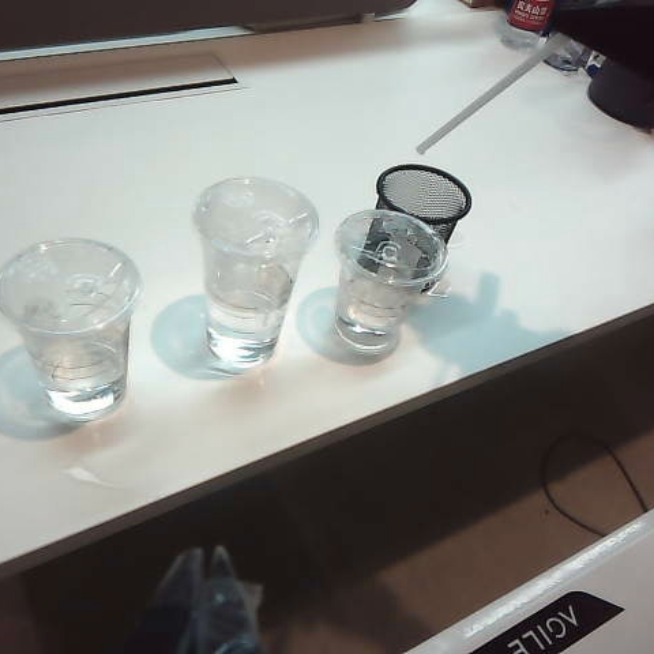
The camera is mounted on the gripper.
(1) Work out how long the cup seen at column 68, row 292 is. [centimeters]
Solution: Roughly 13.7 centimeters.
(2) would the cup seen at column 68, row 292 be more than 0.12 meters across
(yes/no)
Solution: No.
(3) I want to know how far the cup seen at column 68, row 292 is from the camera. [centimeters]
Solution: Close to 42.6 centimeters.
